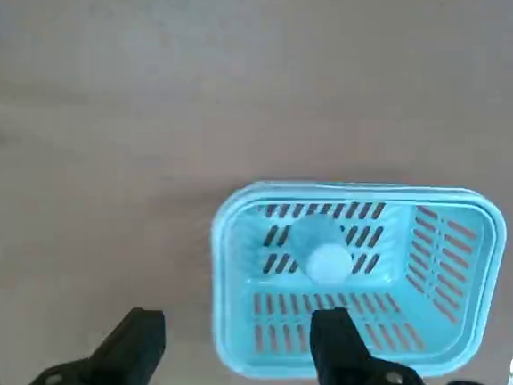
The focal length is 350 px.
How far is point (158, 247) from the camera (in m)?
0.471
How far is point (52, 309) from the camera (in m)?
0.488
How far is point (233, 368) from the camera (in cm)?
34.6
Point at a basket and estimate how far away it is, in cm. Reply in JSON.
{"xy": [446, 256], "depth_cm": 39.5}
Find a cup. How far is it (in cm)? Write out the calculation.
Pixel: (323, 254)
Edge pixels: (296, 260), (344, 241)
Size in pixels = √((344 − 296)² + (260 − 241)²) = 52 px
Actual size ≈ 6.2 cm
Distance = focal length × actual size ÷ size in pixels = 350 × 6.2 ÷ 52 = 41.7 cm
